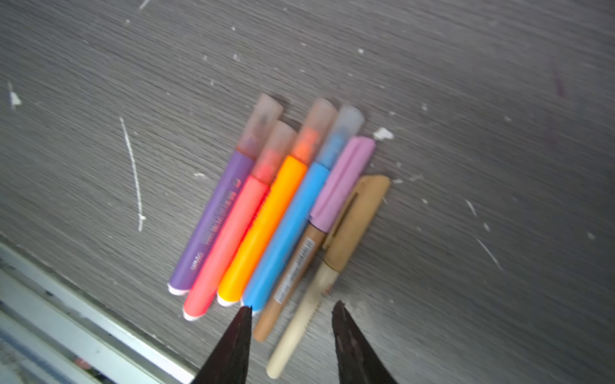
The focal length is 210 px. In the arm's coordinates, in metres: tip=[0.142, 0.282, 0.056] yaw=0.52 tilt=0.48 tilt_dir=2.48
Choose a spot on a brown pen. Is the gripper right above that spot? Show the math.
Brown pen: at (292, 266)
Spot straight below the gripper: (306, 275)
Gap right in the picture ≈ -0.007 m
Gap up in the picture ≈ 0.008 m
Picture right, in the arm's axes = (cos(yaw), sin(yaw)) = (cos(0.52), sin(0.52)) = (0.868, 0.497)
Picture up, in the arm's axes = (-sin(yaw), cos(yaw)) = (-0.497, 0.868)
Move = gap right * picture right + gap up * picture up = -0.007 * (0.868, 0.497) + 0.008 * (-0.497, 0.868) = (-0.010, 0.003) m
Goal = tip + move = (0.142, 0.282) + (-0.010, 0.003) = (0.132, 0.285) m
Distance to move = sqrt((-0.010)^2 + 0.003^2) = 0.010 m
Lined up (within 0.02 m)? 0.010 < 0.02, so yes
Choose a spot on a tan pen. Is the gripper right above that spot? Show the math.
Tan pen: at (307, 302)
Spot straight below the gripper: (306, 275)
Gap right in the picture ≈ 0.002 m
Gap up in the picture ≈ -0.013 m
Picture right, in the arm's axes = (cos(yaw), sin(yaw)) = (cos(0.52), sin(0.52)) = (0.868, 0.497)
Picture up, in the arm's axes = (-sin(yaw), cos(yaw)) = (-0.497, 0.868)
Move = gap right * picture right + gap up * picture up = 0.002 * (0.868, 0.497) + (-0.013) * (-0.497, 0.868) = (0.008, -0.010) m
Goal = tip + move = (0.142, 0.282) + (0.008, -0.010) = (0.150, 0.272) m
Distance to move = sqrt(0.008^2 + (-0.010)^2) = 0.013 m
Lined up (within 0.02 m)? 0.013 < 0.02, so yes
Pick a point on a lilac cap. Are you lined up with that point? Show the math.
Lilac cap: at (343, 182)
Spot straight below the gripper: (306, 275)
Gap right in the picture ≈ 0.023 m
Gap up in the picture ≈ 0.056 m
Picture right, in the arm's axes = (cos(yaw), sin(yaw)) = (cos(0.52), sin(0.52)) = (0.868, 0.497)
Picture up, in the arm's axes = (-sin(yaw), cos(yaw)) = (-0.497, 0.868)
Move = gap right * picture right + gap up * picture up = 0.023 * (0.868, 0.497) + 0.056 * (-0.497, 0.868) = (-0.008, 0.060) m
Goal = tip + move = (0.142, 0.282) + (-0.008, 0.060) = (0.134, 0.342) m
Distance to move = sqrt((-0.008)^2 + 0.060^2) = 0.061 m
Lined up (within 0.02 m)? 0.061 >= 0.02, so no
